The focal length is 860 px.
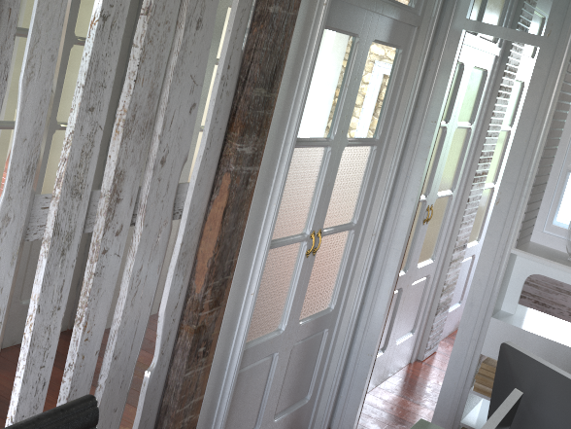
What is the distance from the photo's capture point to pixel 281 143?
3033mm

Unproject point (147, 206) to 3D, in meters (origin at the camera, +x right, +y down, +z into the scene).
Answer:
(-0.40, -0.02, 2.52)

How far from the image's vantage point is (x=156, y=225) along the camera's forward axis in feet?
8.53

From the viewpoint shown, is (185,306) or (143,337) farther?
(185,306)

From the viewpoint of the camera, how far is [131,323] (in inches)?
104

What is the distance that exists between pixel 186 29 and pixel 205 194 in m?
0.59

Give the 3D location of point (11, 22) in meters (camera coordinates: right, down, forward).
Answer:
(-0.59, -0.41, 1.85)

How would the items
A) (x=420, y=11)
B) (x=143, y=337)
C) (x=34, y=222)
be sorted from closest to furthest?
(x=34, y=222)
(x=143, y=337)
(x=420, y=11)

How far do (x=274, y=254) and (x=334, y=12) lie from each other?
3.18 ft

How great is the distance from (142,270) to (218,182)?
41 cm

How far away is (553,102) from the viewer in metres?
3.85

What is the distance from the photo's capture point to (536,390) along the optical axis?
2412mm

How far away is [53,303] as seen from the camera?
230 centimetres

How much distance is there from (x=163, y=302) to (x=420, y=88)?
192cm

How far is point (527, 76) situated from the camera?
6.20 meters

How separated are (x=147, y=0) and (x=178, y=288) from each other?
0.99 metres

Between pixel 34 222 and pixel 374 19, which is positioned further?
pixel 374 19

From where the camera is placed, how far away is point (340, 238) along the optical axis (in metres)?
3.99

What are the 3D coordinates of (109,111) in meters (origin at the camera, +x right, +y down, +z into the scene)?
(-0.94, -0.55, 4.63)

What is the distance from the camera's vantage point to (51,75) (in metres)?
2.02

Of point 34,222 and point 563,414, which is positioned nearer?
point 34,222

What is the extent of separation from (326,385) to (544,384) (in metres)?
2.06

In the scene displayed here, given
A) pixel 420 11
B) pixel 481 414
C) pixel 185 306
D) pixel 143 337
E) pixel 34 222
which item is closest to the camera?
pixel 34 222
